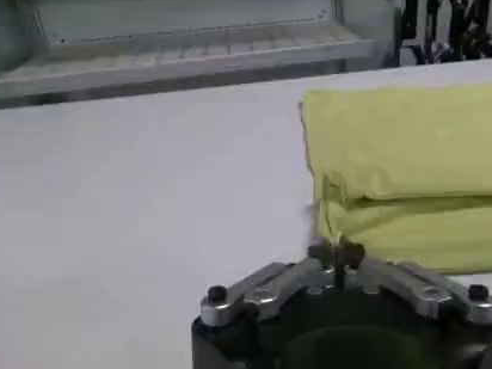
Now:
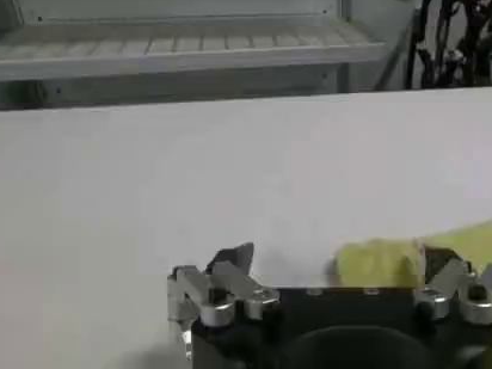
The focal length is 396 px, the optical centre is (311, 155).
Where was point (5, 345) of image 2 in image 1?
[67, 234]
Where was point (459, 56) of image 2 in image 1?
[446, 48]
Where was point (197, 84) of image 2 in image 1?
hidden
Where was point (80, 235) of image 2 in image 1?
[112, 176]
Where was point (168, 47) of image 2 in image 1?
[177, 55]
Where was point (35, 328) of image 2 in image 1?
[86, 225]
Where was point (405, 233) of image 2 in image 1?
[356, 162]
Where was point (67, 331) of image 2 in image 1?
[108, 225]
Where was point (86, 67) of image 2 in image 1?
[106, 77]
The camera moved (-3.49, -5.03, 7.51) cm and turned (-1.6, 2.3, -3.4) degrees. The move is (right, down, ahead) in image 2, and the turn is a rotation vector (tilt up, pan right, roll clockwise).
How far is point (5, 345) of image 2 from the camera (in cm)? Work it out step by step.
Same point in image 1: (67, 234)
Lens distortion: small
With the camera's turn undone = (67, 234) rotated by (1.6, -2.3, 3.4) degrees = (42, 209)
Parallax in y = 209 - 345 = -136 px
Pixels from centre = 209 - 155 = 54 px
Depth = (focal length × move down - pixels from centre × move ahead) / parallax = (396 × (-5.03) - 54 × 7.51) / (-136) = (-1991.88 - 405.54) / (-136) = -2397.42 / (-136) = 17.6 cm
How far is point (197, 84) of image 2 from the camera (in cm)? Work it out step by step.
Same point in image 1: hidden, so can't triangulate
Estimated depth ≈ 119.7 cm
